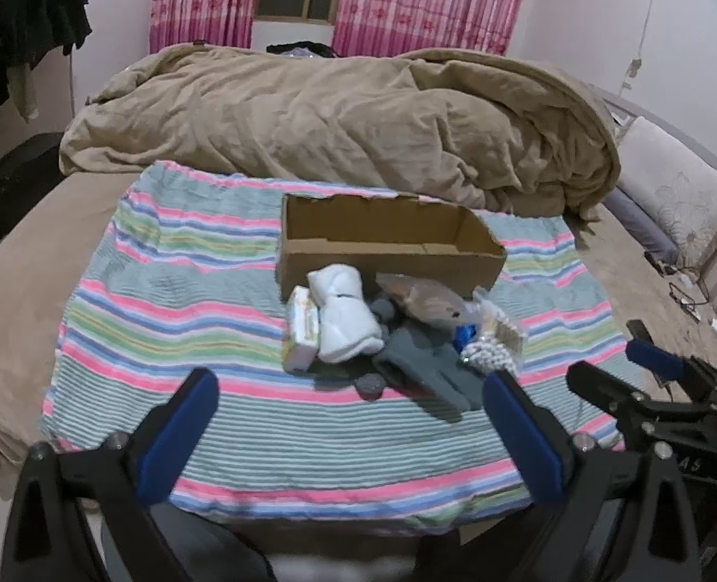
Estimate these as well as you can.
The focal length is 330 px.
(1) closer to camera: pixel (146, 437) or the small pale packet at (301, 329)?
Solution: Pixel (146, 437) sits closer.
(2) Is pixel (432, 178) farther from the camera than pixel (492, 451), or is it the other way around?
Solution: It's pixel (432, 178).
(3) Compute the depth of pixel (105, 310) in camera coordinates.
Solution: It's 10.3 in away.
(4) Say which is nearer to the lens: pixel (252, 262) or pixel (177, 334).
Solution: The nearer one is pixel (177, 334).
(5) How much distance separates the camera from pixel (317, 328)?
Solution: I'd say 10.4 in.
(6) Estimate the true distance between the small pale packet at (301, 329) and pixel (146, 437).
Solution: Looks like 7.5 in.
